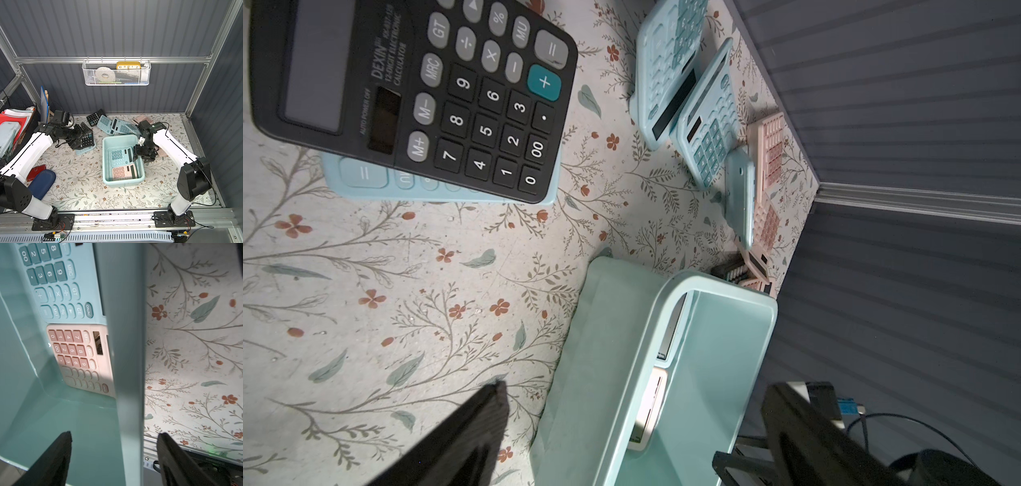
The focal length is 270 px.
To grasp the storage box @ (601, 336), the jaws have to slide left.
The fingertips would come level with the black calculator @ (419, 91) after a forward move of 0.120 metres.
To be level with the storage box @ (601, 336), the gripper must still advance 0.128 metres.
